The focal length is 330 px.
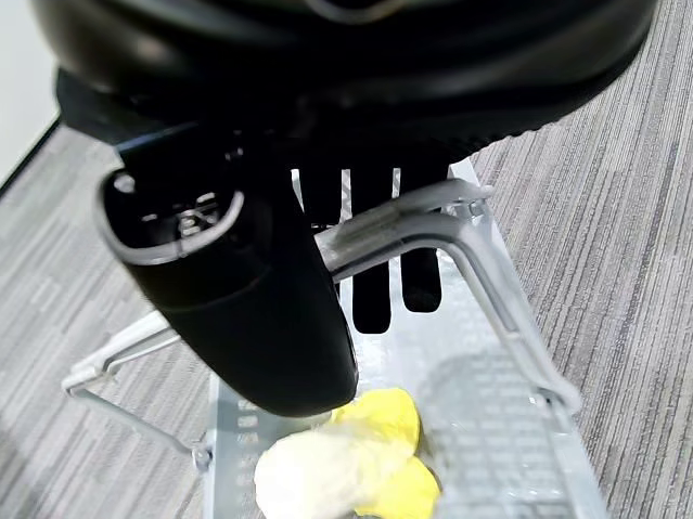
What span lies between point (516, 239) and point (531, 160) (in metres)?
0.20

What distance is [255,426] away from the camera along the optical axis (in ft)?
0.91

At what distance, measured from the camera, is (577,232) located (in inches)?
24.62

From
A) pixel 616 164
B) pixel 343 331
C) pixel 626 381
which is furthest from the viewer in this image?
pixel 616 164

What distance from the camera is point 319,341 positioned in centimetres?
6.7

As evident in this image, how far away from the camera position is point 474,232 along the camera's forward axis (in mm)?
92

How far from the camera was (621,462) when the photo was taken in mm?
455

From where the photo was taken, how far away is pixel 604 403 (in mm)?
494

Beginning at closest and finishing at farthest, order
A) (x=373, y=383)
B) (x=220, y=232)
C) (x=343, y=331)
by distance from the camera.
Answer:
(x=220, y=232)
(x=343, y=331)
(x=373, y=383)

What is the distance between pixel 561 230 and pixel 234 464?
671 mm

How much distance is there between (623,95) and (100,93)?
973mm

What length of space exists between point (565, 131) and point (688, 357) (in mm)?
497

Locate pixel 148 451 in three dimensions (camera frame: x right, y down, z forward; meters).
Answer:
(-0.484, 0.468, 0.780)

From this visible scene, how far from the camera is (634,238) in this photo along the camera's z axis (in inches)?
22.83

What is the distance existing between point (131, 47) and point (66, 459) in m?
1.25

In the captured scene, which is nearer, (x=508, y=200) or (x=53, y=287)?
(x=508, y=200)

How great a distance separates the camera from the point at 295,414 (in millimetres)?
80

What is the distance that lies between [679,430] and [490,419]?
13.38 inches

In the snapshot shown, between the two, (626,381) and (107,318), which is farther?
(107,318)

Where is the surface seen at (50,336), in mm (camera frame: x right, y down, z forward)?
(-1087, 283, 1182)

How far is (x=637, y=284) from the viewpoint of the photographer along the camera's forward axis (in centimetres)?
54.9

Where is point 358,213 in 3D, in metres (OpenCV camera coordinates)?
(0.003, -0.013, 0.091)
